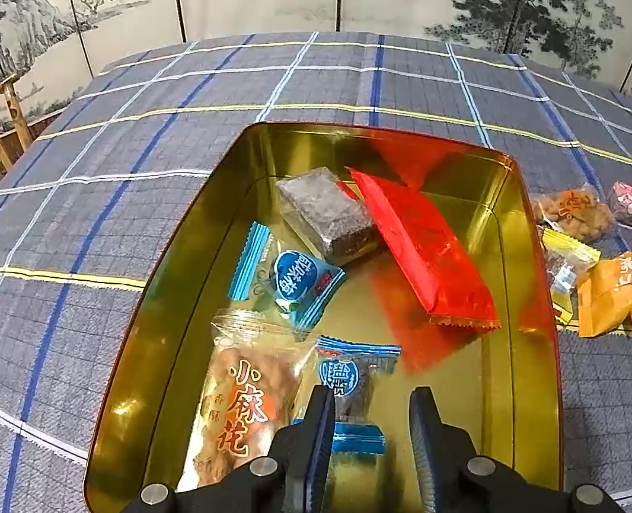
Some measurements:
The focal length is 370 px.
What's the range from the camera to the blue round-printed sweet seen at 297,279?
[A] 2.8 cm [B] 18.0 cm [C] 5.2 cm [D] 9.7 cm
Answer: [B] 18.0 cm
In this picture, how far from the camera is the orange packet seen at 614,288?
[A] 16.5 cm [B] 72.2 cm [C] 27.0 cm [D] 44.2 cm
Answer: [A] 16.5 cm
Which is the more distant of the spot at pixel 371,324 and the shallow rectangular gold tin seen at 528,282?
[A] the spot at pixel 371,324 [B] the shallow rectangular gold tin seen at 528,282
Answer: [A] the spot at pixel 371,324
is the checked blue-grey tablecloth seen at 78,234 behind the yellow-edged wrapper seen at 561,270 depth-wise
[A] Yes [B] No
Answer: [A] Yes
